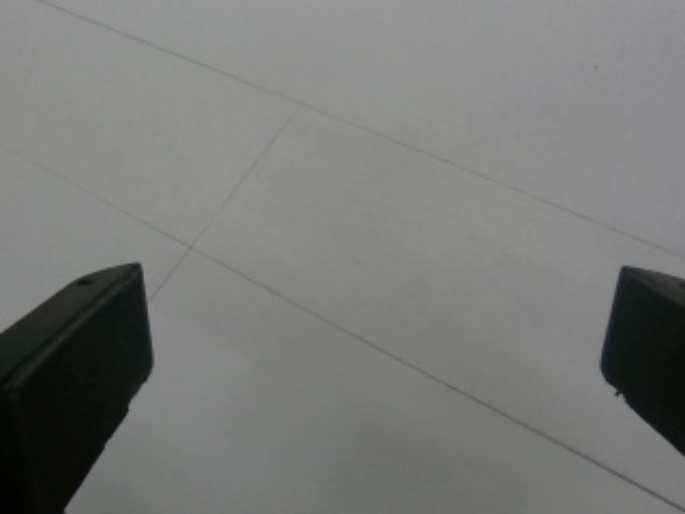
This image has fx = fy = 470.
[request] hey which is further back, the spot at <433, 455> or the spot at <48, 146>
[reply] the spot at <48, 146>
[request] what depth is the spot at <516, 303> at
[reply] 18.4 cm
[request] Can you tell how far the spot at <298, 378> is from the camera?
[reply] 17.4 cm
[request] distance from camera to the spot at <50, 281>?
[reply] 19.3 cm
